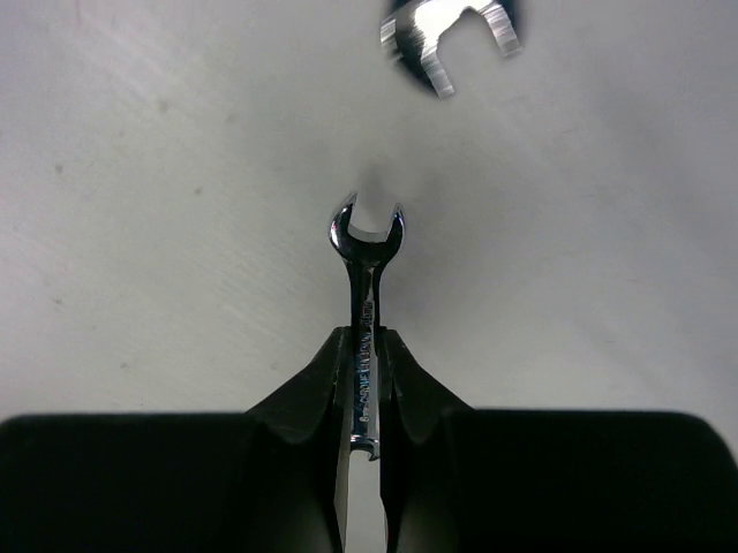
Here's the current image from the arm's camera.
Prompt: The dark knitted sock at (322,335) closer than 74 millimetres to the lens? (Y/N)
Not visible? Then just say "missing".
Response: missing

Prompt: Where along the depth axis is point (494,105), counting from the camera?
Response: 125 millimetres

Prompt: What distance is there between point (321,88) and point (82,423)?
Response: 108 millimetres

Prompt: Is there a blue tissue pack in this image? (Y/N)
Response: N

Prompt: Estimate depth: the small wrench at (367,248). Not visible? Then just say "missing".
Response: 133 millimetres

